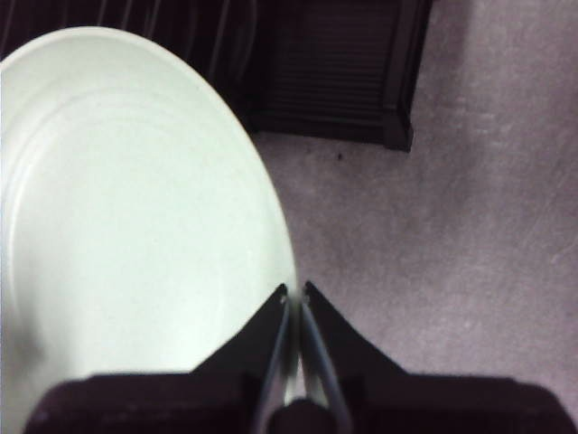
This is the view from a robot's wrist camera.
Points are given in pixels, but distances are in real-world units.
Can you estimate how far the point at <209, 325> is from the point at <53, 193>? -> Approx. 9.7 centimeters.
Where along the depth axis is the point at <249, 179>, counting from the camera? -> Approx. 14.7 centimeters.
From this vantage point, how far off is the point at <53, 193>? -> Approx. 18.9 centimeters.
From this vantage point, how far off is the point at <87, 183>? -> Approx. 18.2 centimeters.
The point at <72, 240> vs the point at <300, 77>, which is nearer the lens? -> The point at <72, 240>.
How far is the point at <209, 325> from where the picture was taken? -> Approx. 16.6 centimeters.
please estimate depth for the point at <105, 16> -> Approx. 28.2 centimeters.
